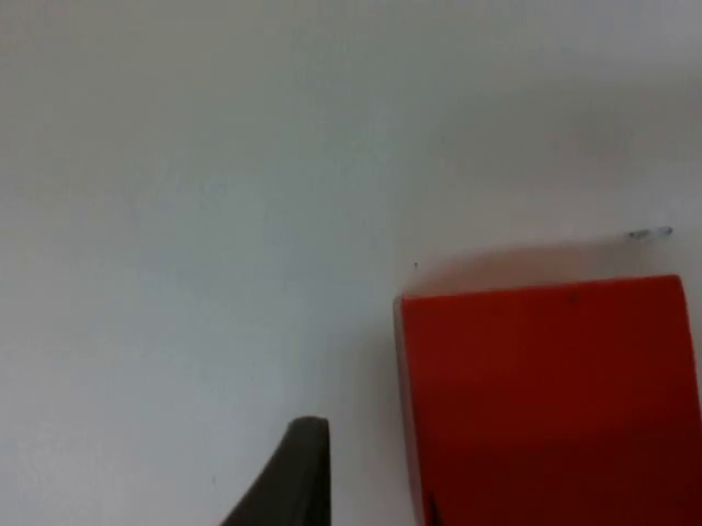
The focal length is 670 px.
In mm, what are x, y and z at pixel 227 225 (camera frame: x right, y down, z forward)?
(-30, -14, 165)

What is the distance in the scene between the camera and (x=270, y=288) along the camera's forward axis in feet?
0.541

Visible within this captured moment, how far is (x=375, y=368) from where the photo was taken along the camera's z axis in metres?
0.165

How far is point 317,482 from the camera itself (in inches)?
3.61

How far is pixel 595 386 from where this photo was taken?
0.386 ft

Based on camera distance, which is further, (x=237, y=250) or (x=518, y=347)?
(x=237, y=250)

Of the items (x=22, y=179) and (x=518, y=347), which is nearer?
(x=518, y=347)

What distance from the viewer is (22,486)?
0.163 m

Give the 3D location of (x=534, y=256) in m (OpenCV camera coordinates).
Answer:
(0.046, -0.006, 0.166)

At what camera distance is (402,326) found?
12.2 centimetres

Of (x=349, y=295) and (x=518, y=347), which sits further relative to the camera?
(x=349, y=295)

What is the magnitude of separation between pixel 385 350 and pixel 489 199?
4.5 centimetres

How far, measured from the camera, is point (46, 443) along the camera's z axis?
163mm

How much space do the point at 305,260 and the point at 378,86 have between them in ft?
0.154

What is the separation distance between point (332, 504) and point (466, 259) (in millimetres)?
69

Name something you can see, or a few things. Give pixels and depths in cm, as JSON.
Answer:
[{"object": "red block", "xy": [544, 399], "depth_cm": 11.7}]

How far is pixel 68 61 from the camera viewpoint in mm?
166
